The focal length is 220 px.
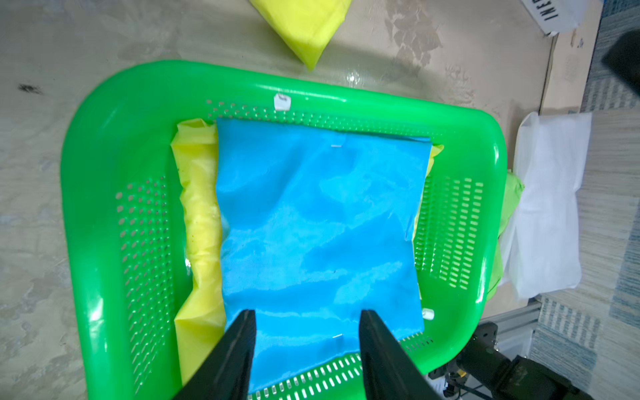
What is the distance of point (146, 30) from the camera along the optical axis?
18.3 cm

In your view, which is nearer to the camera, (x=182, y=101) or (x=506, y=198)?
(x=182, y=101)

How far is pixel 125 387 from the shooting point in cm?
13.5

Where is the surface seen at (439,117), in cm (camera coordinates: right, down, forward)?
(11.3, -6.6, 20.0)

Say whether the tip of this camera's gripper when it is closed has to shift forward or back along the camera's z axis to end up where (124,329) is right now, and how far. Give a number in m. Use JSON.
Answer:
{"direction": "forward", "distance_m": 0.036}

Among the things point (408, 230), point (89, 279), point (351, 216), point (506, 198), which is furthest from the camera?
point (506, 198)

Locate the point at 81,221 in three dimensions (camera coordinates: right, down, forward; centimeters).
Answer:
(-11.4, 1.2, 11.0)

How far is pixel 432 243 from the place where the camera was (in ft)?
1.006

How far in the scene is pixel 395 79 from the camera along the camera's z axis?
0.287 meters

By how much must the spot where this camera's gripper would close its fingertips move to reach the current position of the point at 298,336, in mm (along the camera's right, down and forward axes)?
(-14, 74, 116)

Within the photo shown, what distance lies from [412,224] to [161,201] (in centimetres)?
25.6

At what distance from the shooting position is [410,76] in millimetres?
296

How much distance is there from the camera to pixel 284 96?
0.467 feet

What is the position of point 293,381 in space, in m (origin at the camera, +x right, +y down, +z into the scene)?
(-0.019, 0.165, 0.211)

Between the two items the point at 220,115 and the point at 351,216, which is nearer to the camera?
the point at 220,115

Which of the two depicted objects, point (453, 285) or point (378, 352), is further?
point (453, 285)

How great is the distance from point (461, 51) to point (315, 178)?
0.307m

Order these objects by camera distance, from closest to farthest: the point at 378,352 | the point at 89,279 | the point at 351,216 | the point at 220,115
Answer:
the point at 378,352
the point at 89,279
the point at 220,115
the point at 351,216

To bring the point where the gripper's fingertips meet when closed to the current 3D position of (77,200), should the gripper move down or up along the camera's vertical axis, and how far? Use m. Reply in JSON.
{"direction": "up", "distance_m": 0.048}

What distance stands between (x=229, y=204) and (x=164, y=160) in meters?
0.061

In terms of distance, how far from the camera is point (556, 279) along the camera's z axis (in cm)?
45.1

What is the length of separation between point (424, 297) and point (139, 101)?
0.361 meters

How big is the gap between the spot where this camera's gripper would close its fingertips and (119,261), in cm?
11.6

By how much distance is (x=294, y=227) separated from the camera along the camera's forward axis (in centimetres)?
20.4

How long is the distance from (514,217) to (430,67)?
30.4 cm

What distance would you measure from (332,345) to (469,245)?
0.635ft

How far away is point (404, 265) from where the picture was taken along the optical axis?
0.875 ft
